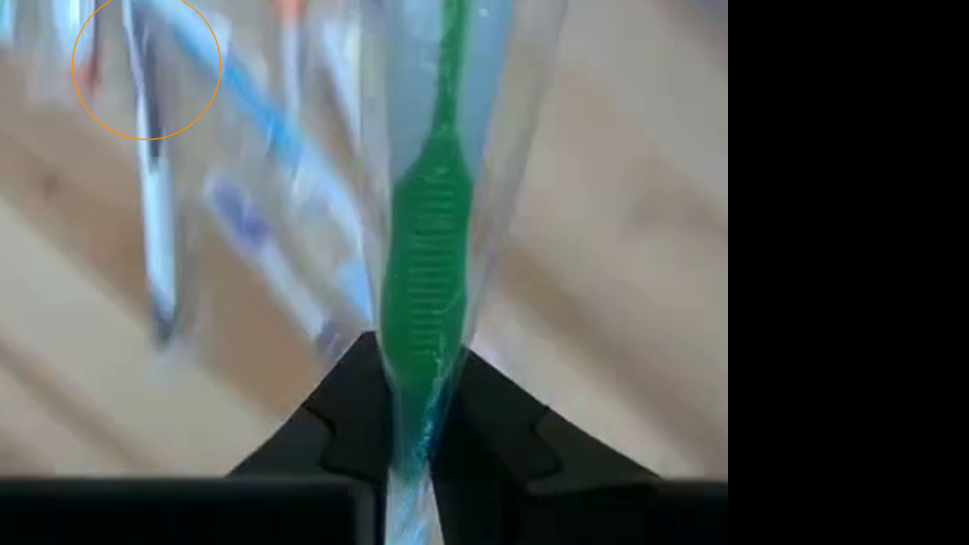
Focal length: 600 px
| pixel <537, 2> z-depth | 22.6 cm. |
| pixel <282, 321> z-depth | 21.1 cm. |
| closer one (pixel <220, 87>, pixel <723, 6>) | Pixel <220, 87>. |
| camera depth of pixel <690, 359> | 23.6 cm. |
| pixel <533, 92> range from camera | 22.6 cm. |
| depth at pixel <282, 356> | 21.2 cm. |
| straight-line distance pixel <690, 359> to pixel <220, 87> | 20.5 cm. |
